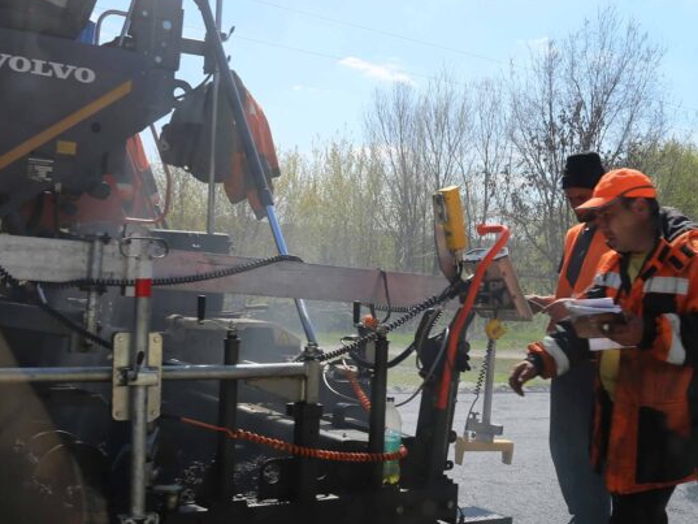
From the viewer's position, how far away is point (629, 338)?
3.40 meters

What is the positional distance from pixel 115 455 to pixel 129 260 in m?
0.98

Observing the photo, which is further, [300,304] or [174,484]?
[300,304]

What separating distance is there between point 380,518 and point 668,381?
128cm

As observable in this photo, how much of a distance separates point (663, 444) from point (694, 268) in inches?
23.9

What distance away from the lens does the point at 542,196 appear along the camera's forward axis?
81.1 ft

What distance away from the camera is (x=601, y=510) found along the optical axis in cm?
517

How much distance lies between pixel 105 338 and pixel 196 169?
1.87 metres

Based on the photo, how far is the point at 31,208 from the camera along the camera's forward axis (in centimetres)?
465

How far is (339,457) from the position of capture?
3.97m

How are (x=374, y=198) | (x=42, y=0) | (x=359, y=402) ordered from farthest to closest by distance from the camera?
(x=374, y=198) > (x=359, y=402) > (x=42, y=0)

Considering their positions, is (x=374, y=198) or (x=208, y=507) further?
(x=374, y=198)

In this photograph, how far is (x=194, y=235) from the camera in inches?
205

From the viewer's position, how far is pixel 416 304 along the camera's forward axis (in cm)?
437

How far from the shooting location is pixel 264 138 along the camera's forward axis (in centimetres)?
572

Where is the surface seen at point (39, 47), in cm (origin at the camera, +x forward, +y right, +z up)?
(398, -115, 80)

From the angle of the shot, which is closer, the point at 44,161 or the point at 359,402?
the point at 44,161

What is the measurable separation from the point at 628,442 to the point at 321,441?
1.34 m

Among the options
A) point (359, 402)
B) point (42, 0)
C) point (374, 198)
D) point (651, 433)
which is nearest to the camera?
point (651, 433)

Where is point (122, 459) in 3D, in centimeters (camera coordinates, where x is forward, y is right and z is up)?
(392, -83, -73)

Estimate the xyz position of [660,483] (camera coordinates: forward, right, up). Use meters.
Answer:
(3.46, 1.05, -0.75)

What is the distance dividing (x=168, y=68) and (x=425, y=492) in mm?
2046

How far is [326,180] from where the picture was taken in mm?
30817
